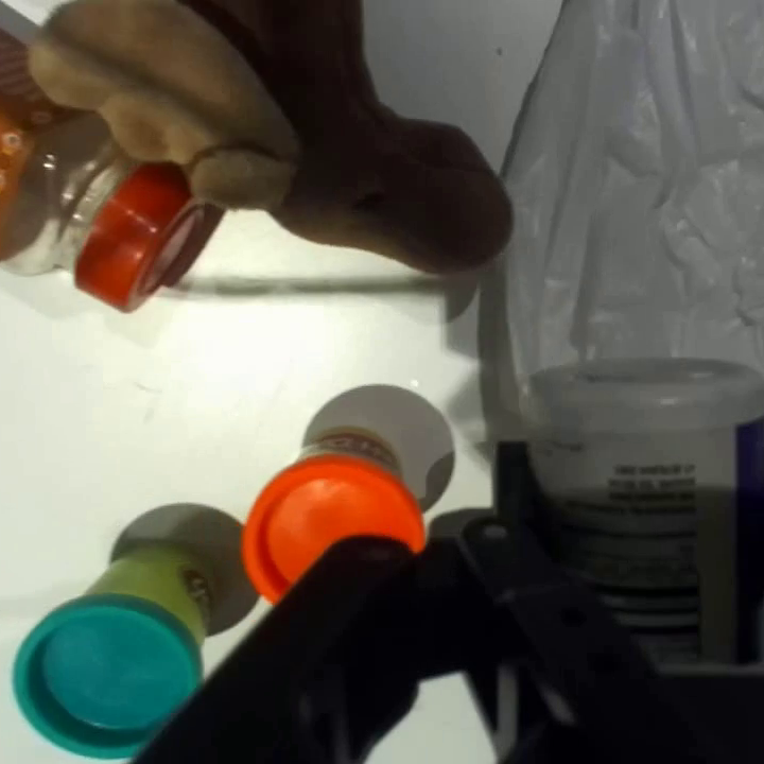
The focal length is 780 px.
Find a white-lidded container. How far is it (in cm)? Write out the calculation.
Position in the image: (646, 428)
Edge pixels: (547, 510), (762, 510)
Size in pixels = 762 - 547 = 215 px
Real size ≈ 3.8 cm
Depth = focal length * real size / size in pixels = 780 * 3.8 / 215 = 13.8 cm
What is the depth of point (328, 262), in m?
0.253
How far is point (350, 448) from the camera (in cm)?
23.7
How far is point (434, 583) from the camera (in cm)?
12.0
